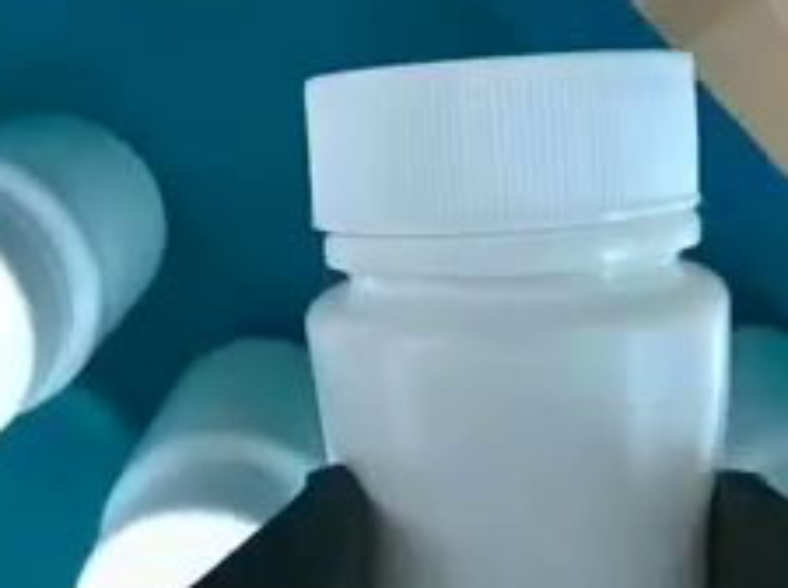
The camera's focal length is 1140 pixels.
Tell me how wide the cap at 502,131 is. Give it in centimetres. approximately 1.4 cm
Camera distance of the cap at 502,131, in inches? approximately 3.5 in
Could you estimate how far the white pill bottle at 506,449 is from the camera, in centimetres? approximately 9.2 cm
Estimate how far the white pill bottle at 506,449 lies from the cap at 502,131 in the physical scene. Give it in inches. approximately 1.0 in
